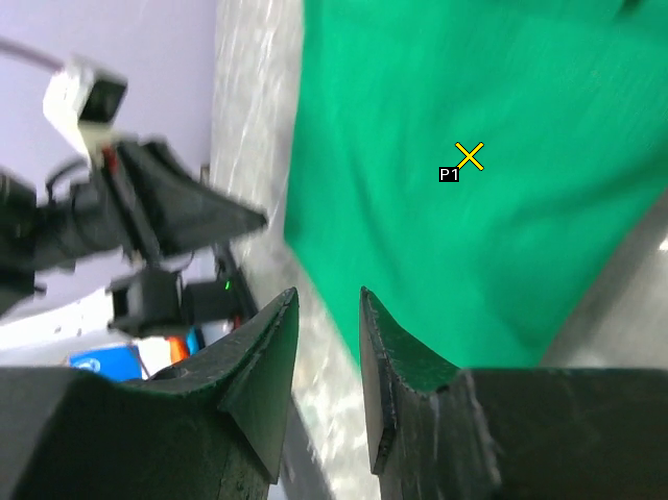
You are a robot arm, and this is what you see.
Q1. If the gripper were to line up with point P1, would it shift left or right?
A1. Right.

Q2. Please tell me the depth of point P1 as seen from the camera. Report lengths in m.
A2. 0.170 m.

